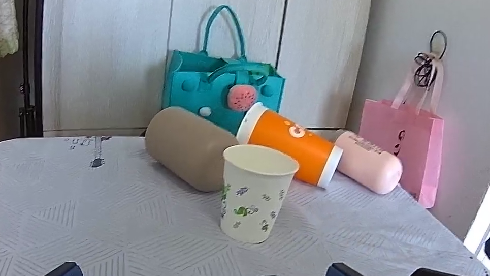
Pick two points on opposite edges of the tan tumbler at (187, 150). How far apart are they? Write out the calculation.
Real size ≈ 7.4 cm
Edge pixels: (175, 175), (204, 119)
Apparent size = √((204 − 175)² + (175 − 119)²) = 63 px
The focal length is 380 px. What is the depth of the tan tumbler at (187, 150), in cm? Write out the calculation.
Depth = focal length × real size / apparent size = 380 × 7.4 / 63 = 44.6 cm
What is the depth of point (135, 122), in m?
1.085
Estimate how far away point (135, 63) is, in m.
1.004
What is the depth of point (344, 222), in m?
0.424
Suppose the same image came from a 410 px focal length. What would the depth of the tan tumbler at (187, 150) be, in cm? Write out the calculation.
Depth = focal length × real size / apparent size = 410 × 7.4 / 63 = 48.2 cm
